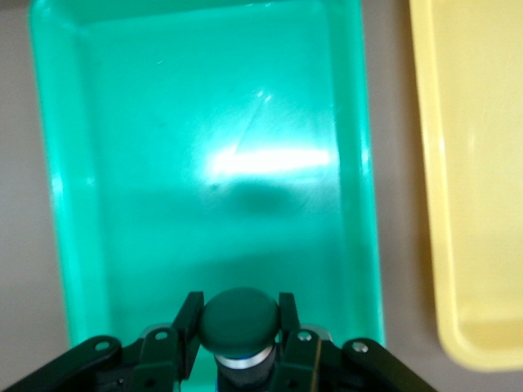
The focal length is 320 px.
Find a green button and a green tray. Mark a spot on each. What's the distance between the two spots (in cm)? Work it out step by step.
Green button: at (239, 320), depth ~ 13.4 cm
Green tray: at (206, 122), depth ~ 26.3 cm
Offset in the image plane ~ 12.0 cm
Depth offset = 26.3 - 13.4 = 12.9 cm
Straight-line distance = sqrt(offset in the image plane**2 + depth offset**2) = sqrt(12.0**2 + 12.9**2) = 17.6 cm
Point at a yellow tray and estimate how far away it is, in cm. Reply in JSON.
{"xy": [467, 40], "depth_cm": 25.3}
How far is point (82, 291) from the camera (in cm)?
25.8
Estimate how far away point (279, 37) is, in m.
0.258
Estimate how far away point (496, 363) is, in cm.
24.4
